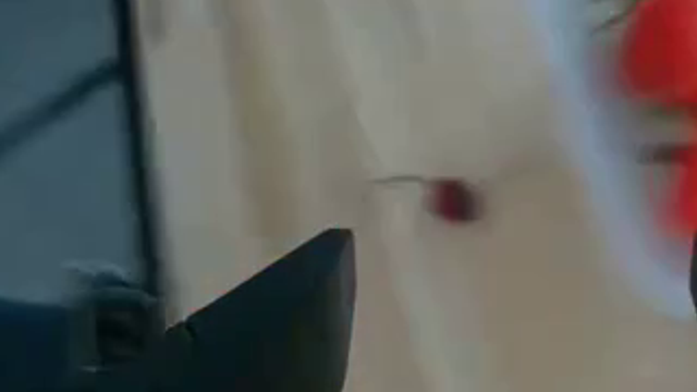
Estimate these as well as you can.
point [116, 27] distance to camera: 49 centimeters
estimated depth of point [390, 116]: 35 centimeters
which nearer point [349, 162] or point [621, 390]: Point [621, 390]
front-most of point [147, 327], point [79, 83]: Point [147, 327]
